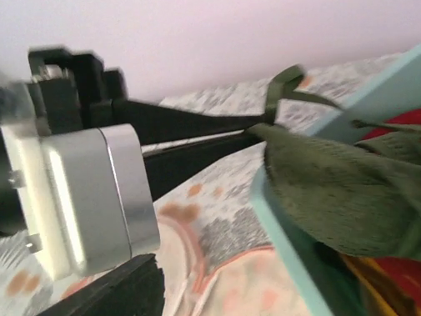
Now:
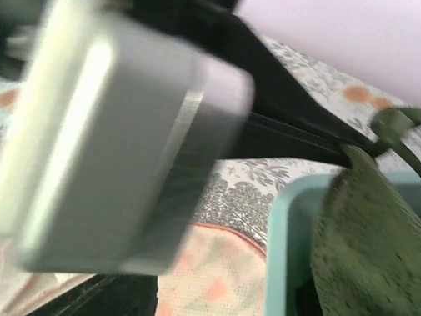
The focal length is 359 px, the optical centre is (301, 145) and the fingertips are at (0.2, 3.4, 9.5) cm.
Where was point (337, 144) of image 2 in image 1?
[244, 131]
